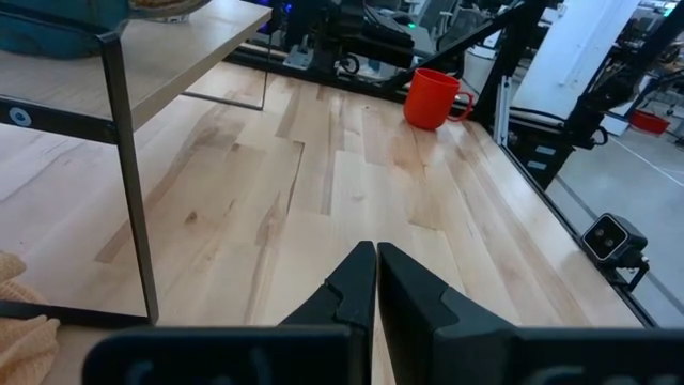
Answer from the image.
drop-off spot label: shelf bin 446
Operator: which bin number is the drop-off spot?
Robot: shelf bin 446
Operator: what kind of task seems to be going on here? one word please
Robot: manipulation
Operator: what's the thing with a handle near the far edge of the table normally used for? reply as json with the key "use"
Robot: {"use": "holding drinks"}
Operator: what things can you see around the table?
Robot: a mug, a small shelf, some cloth, a gripper
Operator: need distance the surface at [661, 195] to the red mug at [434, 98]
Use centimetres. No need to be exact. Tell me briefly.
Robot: Roughly 344 cm in a straight line.
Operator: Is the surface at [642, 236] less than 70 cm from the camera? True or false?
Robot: true
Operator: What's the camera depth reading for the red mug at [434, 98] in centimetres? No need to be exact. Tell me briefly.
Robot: It's roughly 68 cm from the lens.
